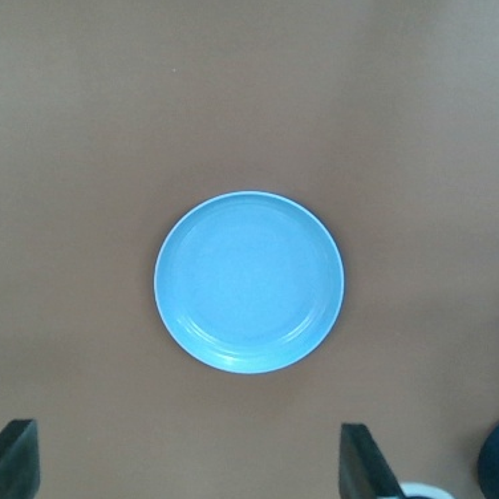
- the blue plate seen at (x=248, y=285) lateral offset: 38 millimeters to the right
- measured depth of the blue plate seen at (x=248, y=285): 559 millimeters
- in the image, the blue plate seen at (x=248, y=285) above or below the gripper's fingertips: above
